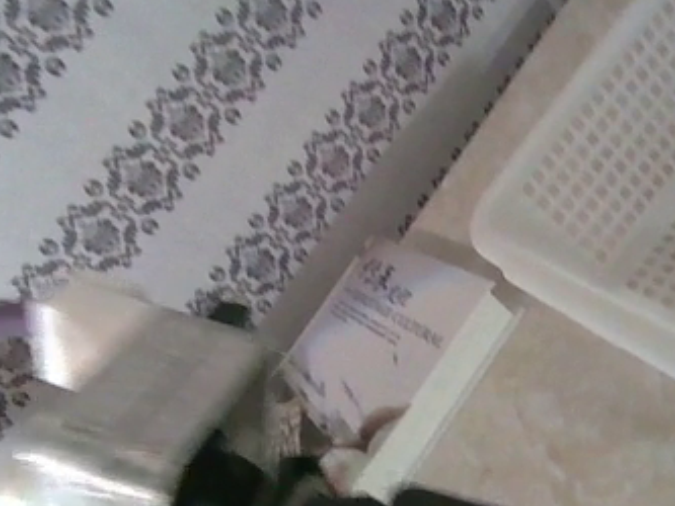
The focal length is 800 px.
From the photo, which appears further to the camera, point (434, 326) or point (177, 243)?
point (177, 243)

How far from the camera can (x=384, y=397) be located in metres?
0.56

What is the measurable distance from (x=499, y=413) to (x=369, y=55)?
0.38 metres

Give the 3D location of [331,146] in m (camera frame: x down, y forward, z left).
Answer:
(-0.099, 0.754, 0.005)

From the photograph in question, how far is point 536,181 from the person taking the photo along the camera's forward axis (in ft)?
1.62

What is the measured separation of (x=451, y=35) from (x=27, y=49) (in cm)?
38.6

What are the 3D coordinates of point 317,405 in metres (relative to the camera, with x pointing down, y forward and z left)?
(0.117, 0.609, 0.015)

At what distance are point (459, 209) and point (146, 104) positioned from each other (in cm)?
27.6

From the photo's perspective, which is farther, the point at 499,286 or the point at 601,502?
the point at 499,286

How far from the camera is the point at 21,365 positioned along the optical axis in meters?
0.67

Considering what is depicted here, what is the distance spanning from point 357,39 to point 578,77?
0.968 feet

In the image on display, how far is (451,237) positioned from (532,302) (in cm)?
13.0

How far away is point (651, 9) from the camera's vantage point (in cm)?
49.2

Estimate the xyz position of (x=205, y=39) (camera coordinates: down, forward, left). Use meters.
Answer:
(-0.177, 0.680, 0.108)

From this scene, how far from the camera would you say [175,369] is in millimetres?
134

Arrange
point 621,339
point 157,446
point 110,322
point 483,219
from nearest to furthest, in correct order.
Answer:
1. point 157,446
2. point 110,322
3. point 621,339
4. point 483,219

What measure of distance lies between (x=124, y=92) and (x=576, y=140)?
0.36 metres

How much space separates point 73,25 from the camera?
63.2 cm

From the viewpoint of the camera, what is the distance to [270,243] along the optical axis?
0.75 metres

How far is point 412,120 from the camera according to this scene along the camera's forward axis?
0.79 metres

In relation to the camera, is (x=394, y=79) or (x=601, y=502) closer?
(x=601, y=502)

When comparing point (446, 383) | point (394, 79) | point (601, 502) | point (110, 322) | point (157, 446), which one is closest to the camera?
point (157, 446)

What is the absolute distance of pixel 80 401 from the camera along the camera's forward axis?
0.408ft
